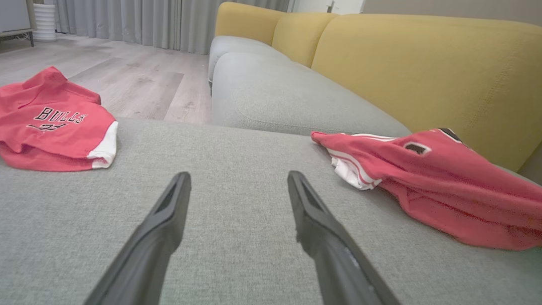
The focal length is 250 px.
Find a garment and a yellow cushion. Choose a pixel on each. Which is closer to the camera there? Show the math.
Garment: at (457, 192), depth ≈ 22.6 cm
Yellow cushion: at (459, 73), depth ≈ 64.5 cm
Compare the depths: 22.6 < 64.5
Closer to the camera: garment
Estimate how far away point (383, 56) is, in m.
0.938
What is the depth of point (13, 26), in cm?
196.0
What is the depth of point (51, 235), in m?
0.178
